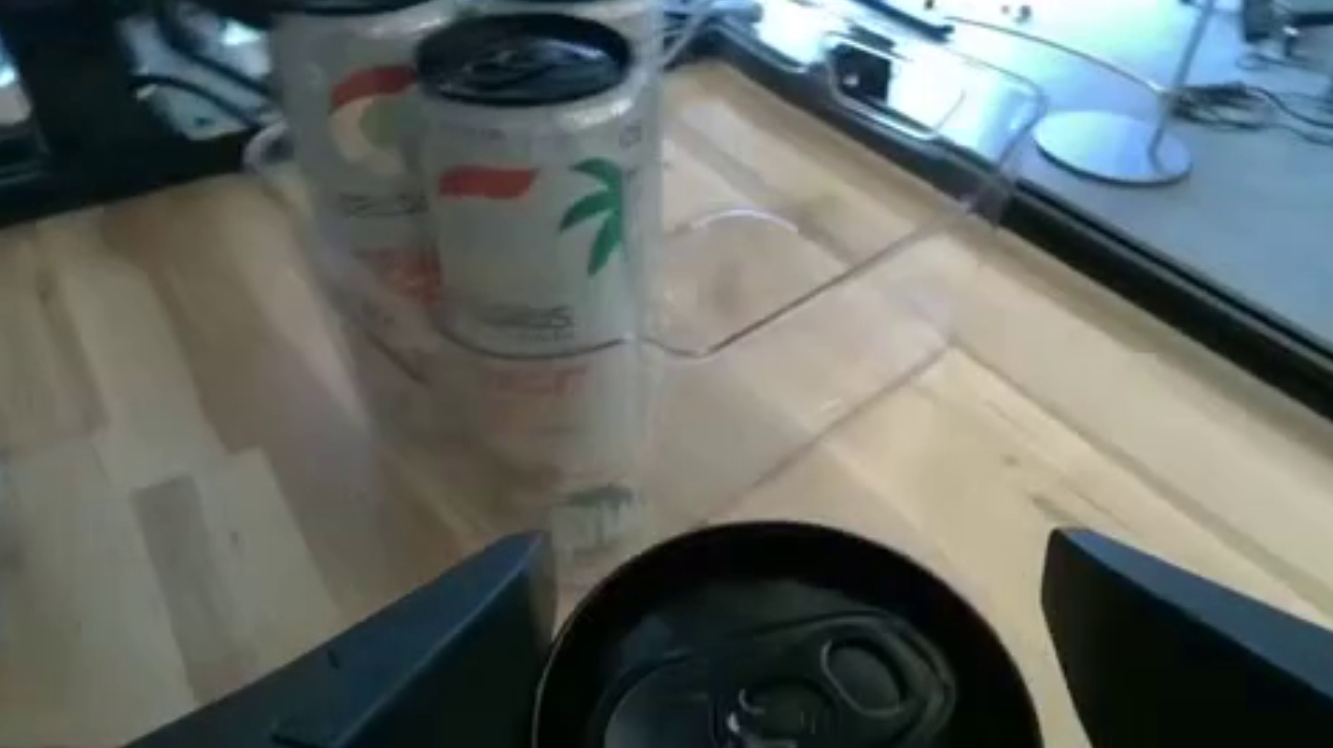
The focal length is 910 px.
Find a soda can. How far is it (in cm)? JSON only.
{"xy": [536, 158], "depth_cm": 20.5}
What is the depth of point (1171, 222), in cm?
221.9
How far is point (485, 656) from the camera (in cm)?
8.2
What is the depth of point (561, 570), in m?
0.295
